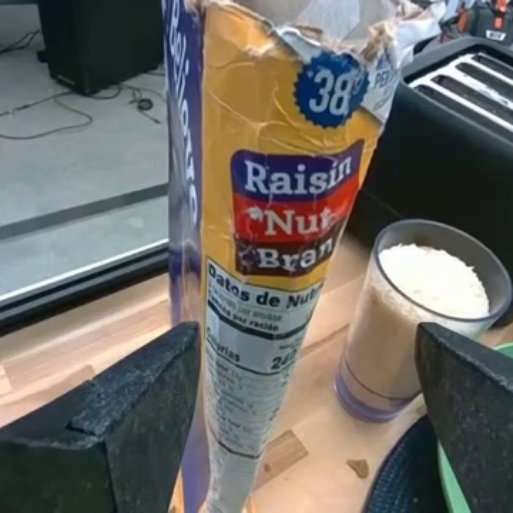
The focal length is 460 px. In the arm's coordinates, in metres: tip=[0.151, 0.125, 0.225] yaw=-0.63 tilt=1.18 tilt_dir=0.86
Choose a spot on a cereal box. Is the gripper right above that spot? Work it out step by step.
Cereal box: at (264, 285)
Spot straight below the gripper: (276, 432)
Gap right in the image ≈ -0.013 m
Gap up in the image ≈ 0.004 m
Image right, in the arm's axes = (cos(yaw), sin(yaw)) = (cos(-0.63), sin(-0.63)) = (0.808, -0.589)
Image up, in the arm's axes = (-sin(yaw), cos(yaw)) = (0.589, 0.808)
Move = gap right × image right + gap up × image up = -0.013 × (0.808, -0.589) + 0.004 × (0.589, 0.808) = (-0.008, 0.011) m
Target = tip + move = (0.151, 0.125) + (-0.008, 0.011) = (0.143, 0.136) m
Distance to move = √((-0.008)² + 0.011²) = 0.014 m
Lined up (within 0.02 m)? 0.014 < 0.02, so yes
